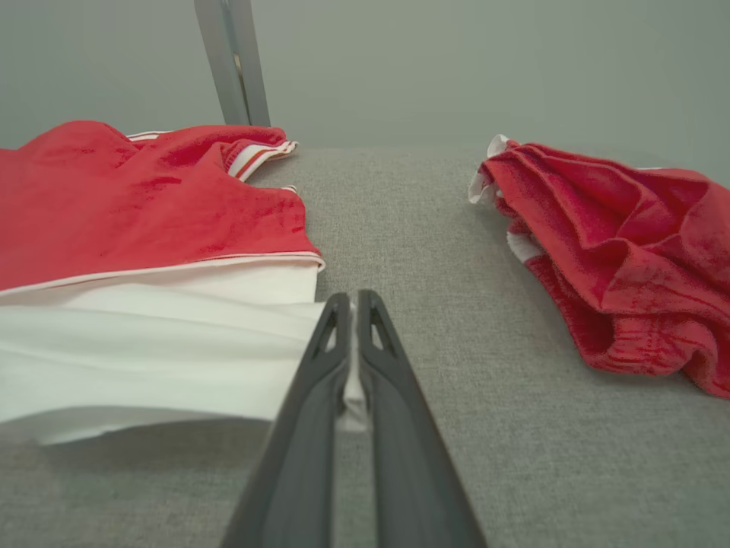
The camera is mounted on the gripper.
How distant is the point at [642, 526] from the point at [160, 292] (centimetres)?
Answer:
Around 19.3 cm
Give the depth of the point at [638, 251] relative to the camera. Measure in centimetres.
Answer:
Around 13.1 cm
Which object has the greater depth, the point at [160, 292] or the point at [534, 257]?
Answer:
The point at [534, 257]
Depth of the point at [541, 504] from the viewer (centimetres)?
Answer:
Around 13.1 cm
